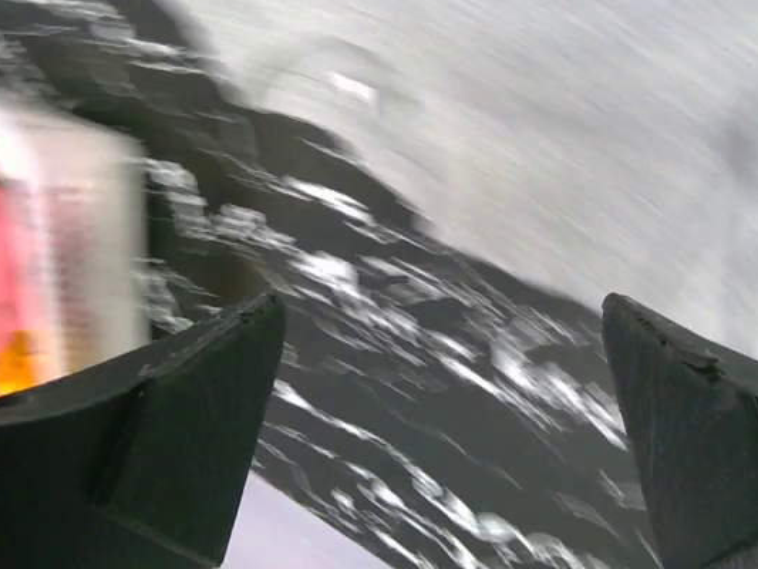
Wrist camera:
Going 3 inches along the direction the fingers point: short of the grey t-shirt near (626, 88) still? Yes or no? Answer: yes
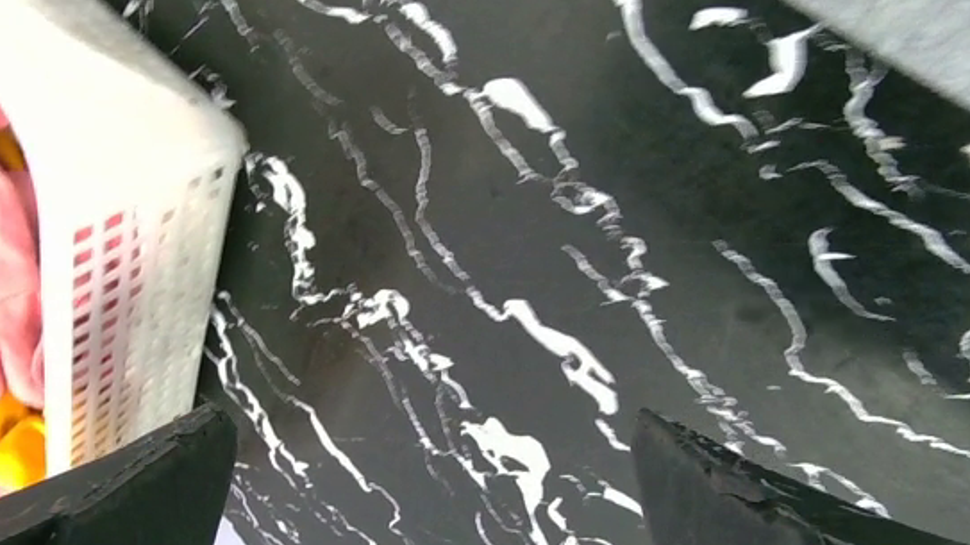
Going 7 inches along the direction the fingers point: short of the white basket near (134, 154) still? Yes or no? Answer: no
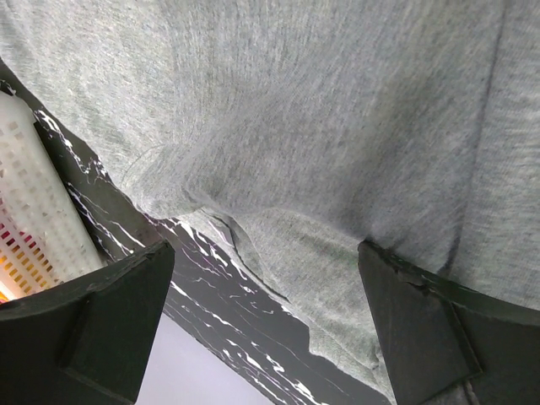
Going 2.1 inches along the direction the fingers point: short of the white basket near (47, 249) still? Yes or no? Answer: yes
